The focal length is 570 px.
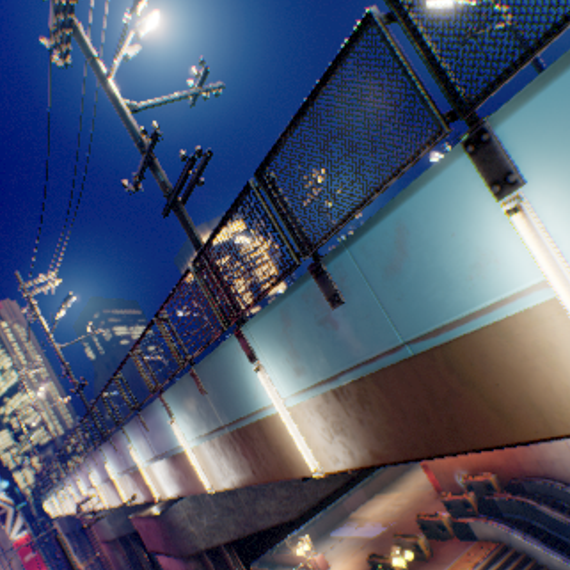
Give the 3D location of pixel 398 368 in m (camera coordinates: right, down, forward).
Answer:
(1.22, 0.94, 6.33)

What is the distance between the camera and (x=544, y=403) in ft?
16.7

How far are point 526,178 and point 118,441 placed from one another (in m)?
16.7

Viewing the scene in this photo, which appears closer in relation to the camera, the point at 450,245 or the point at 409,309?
the point at 450,245

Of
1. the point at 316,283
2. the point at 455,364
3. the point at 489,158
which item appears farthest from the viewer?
the point at 316,283

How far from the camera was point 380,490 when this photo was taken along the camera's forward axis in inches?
1549

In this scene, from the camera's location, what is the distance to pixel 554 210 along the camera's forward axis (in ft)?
14.4

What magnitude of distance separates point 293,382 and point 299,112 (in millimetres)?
3799

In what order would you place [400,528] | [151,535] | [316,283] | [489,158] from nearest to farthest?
[489,158], [316,283], [151,535], [400,528]

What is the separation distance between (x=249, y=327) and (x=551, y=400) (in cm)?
445

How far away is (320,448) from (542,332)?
4.23 m

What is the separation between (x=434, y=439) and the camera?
630cm

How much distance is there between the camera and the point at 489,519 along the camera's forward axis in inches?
965

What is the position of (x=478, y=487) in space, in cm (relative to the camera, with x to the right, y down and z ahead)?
(978, 1049, 2937)

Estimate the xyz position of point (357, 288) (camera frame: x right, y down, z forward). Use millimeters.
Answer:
(760, 71, 6308)

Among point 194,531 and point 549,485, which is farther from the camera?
point 549,485

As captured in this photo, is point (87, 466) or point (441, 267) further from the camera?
point (87, 466)

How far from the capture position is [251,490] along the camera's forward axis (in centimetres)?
1577

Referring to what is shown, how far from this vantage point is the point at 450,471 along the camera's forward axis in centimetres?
3160

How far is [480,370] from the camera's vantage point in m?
5.47

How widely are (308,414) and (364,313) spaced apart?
2437 mm

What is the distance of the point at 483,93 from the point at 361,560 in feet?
97.2

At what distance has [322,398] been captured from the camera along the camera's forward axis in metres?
7.71
